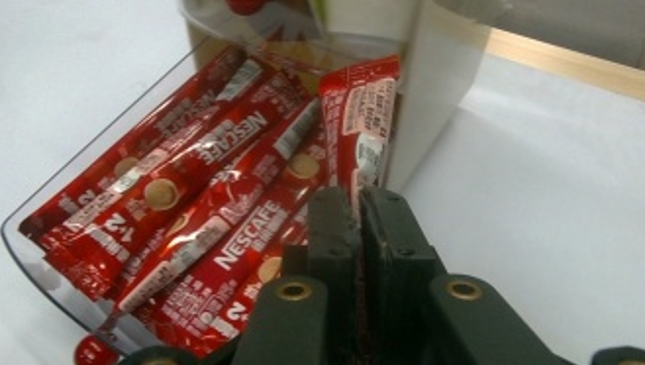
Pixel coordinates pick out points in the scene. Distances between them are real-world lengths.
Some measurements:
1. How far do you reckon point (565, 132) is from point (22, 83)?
43.0 centimeters.
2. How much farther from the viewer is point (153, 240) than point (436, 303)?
11.7 centimeters.
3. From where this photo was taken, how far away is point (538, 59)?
41.1 centimeters.
